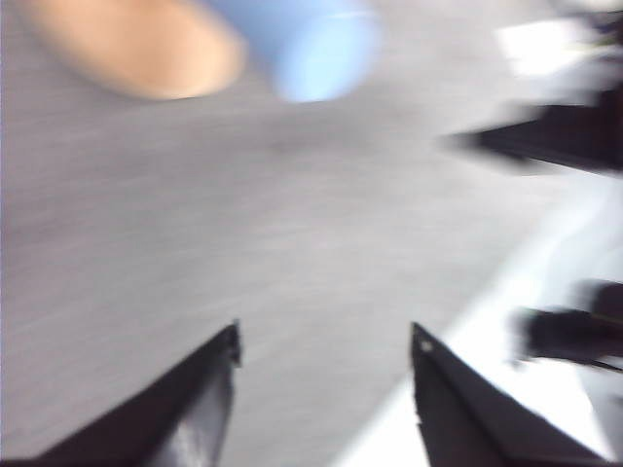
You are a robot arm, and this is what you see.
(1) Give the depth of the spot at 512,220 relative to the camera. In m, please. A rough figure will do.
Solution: 0.62
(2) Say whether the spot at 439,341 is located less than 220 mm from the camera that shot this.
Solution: yep
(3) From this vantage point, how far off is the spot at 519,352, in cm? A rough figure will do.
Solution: 55
